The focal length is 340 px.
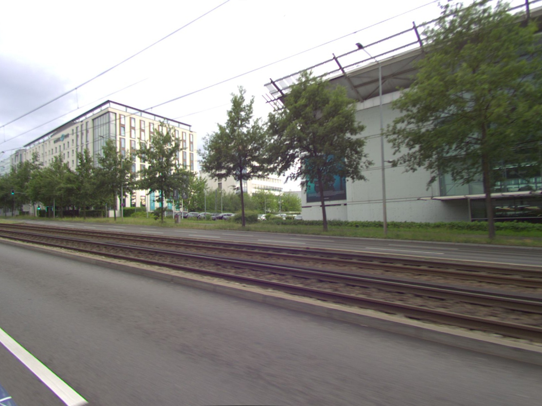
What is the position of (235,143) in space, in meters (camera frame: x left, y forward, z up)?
(3.21, 30.34, 5.22)

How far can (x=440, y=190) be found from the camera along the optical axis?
34602mm

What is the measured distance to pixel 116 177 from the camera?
156 feet

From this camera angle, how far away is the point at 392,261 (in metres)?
10.1

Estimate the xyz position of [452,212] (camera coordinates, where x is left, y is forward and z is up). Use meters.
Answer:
(-17.32, 33.93, -0.93)

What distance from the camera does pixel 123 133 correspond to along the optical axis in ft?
252

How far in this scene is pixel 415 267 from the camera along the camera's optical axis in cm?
951

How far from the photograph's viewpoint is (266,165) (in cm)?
2703

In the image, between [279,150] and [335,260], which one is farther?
[279,150]

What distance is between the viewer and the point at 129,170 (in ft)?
150

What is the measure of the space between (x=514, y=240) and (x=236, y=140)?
21783mm

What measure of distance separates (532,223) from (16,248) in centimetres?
2989

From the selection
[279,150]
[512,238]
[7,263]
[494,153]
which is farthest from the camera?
[279,150]

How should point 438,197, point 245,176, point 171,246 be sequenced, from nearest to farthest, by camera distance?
point 171,246 → point 245,176 → point 438,197

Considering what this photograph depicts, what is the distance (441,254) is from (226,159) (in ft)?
60.9

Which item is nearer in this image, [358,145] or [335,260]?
[335,260]

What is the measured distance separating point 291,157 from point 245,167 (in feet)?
16.5

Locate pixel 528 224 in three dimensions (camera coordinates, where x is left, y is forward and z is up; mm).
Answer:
(-16976, 23824, -1382)

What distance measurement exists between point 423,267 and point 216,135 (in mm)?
22514

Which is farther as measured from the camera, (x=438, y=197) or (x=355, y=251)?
(x=438, y=197)

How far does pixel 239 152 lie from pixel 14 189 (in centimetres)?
7046

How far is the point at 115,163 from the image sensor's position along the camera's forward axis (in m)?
45.2

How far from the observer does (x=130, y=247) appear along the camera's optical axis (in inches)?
531
